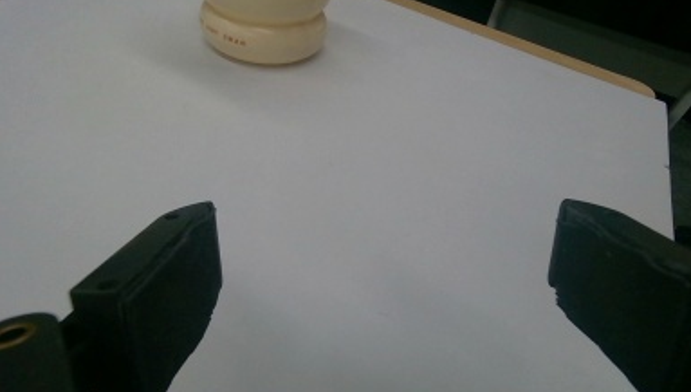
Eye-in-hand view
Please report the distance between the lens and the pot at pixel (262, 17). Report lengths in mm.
280 mm
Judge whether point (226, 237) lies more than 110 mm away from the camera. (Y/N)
Y
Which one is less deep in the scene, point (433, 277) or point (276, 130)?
Point (433, 277)
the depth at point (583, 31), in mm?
1457 mm
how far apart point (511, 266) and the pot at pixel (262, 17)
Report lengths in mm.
233 mm
